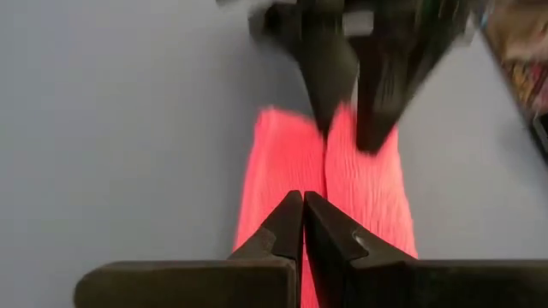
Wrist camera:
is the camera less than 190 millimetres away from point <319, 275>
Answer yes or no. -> Yes.
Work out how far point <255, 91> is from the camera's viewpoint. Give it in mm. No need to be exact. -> About 190 millimetres.
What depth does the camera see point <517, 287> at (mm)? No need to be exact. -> About 35 millimetres.
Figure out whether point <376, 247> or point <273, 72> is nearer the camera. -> Point <376, 247>.
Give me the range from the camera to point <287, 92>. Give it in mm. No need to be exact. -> About 198 millimetres.
